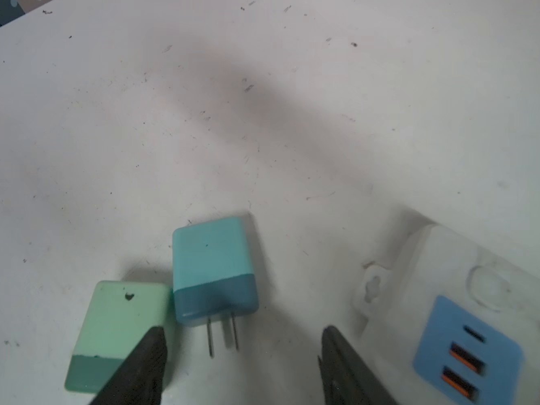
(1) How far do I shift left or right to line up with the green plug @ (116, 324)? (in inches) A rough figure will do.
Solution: left by 2
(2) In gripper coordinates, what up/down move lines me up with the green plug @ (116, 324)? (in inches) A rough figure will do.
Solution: down by 1
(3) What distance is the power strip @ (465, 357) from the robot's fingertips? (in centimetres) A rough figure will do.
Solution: 9
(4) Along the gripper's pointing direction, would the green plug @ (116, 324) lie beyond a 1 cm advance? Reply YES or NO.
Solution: YES.
